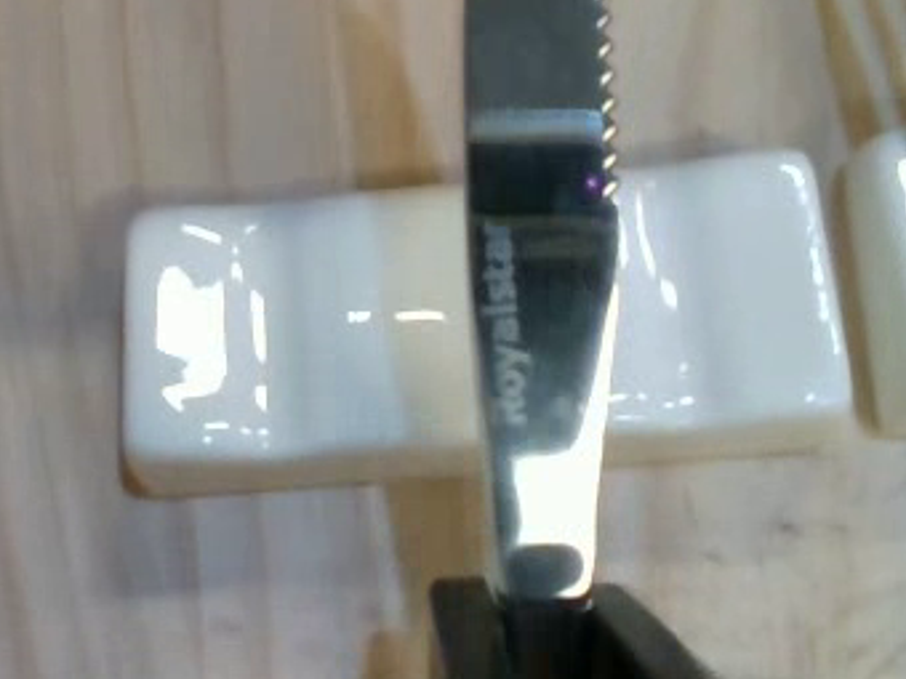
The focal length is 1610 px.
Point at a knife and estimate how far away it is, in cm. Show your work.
Pixel: (536, 78)
Edge pixels: (469, 235), (615, 228)
Size in pixels = √((615 − 469)² + (235 − 228)²) = 146 px
True size ≈ 1.6 cm
Distance from the camera = focal length × true size / size in pixels = 1610 × 1.6 / 146 = 17.6 cm
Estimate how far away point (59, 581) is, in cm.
25.5
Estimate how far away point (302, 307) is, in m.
0.241
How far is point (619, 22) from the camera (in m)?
0.263
